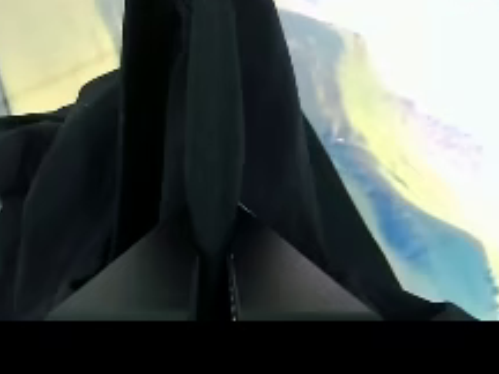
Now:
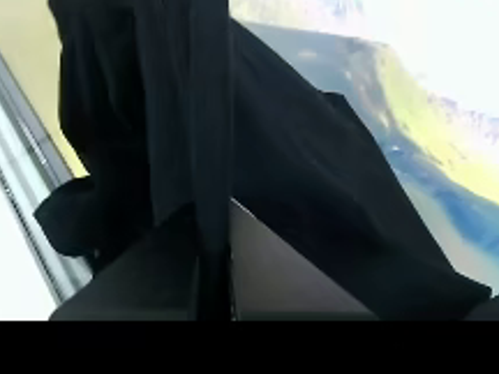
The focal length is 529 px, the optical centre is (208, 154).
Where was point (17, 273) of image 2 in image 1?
out of view
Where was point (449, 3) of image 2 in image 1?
[430, 3]
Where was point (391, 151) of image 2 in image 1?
[334, 143]
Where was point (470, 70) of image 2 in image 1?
[435, 74]
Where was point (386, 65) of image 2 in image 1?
[352, 56]
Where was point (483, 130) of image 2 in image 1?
[436, 136]
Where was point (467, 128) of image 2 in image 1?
[419, 132]
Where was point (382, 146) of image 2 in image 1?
[328, 137]
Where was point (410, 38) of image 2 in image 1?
[382, 32]
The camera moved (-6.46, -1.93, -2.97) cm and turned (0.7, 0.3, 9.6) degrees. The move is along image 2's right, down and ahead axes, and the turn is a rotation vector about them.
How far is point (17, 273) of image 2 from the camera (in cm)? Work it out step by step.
Match in image 1: out of view, so can't triangulate
Estimated depth ≈ 53.1 cm
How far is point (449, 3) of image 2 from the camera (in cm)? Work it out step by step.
Match in image 1: (430, 3)
Lens distortion: small
Corrected for the turn = (430, 3) rotated by (-0.7, -0.3, -9.6) degrees = (398, -24)
Disparity in x = 398 - 449 = -51 px
Pixels from centre = 398 - 208 = 190 px
Depth = (focal length × move right - pixels from centre × move ahead) / disparity = (529 × (-6.46) - 190 × (-2.97)) / (-51) = (-3417.34 - (-564.3)) / (-51) = -2853.04 / (-51) = 55.9 cm
